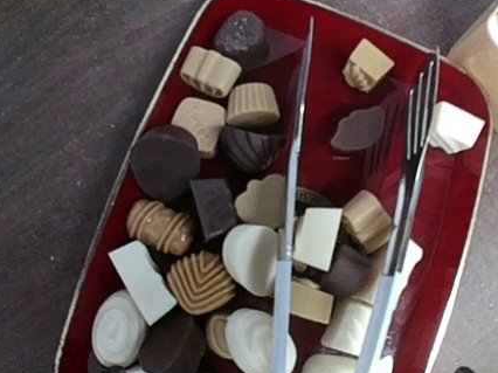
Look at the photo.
the chocolate located at (164, 158) width:
3 centimetres
the red tray located at (452, 184) to the chocolate located at (164, 158) dist:
15 centimetres
viewer distance to the white chunk located at (136, 267):
16 centimetres
depth to the chocolate located at (164, 158):
16 centimetres
estimated depth of the red tray:
20 centimetres
